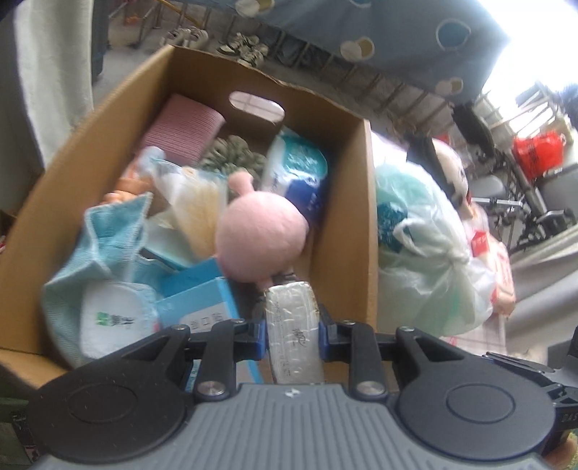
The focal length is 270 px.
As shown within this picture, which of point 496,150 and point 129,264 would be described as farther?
point 496,150

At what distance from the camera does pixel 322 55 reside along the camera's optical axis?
124.4 centimetres

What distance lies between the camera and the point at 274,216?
24.7cm

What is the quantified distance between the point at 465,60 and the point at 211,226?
161.1cm

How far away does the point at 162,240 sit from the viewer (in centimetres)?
23.3

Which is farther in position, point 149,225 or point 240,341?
point 149,225

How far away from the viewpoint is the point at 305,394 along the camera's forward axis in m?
0.06

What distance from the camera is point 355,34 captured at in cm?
104.3

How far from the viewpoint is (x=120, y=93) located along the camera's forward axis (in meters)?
0.19

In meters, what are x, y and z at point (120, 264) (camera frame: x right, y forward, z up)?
(-0.128, 0.171, -0.014)

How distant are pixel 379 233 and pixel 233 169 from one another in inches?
7.33

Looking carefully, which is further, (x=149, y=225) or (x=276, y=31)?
(x=276, y=31)

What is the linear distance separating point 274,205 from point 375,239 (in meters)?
0.10

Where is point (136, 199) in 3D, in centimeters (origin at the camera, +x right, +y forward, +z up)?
(-13.3, 20.2, 4.0)

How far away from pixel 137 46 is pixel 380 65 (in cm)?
130.2

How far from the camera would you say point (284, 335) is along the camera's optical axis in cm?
11.6

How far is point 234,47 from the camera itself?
3.531 ft

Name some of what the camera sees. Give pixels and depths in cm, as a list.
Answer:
- cardboard box [340,231]: 29.1 cm
